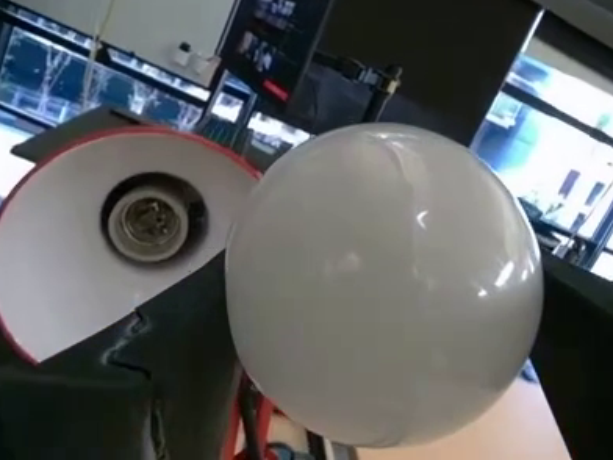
Can you tell me the distance from the gripper's fingers to the white globe @ [385, 277]?
=> 3 centimetres
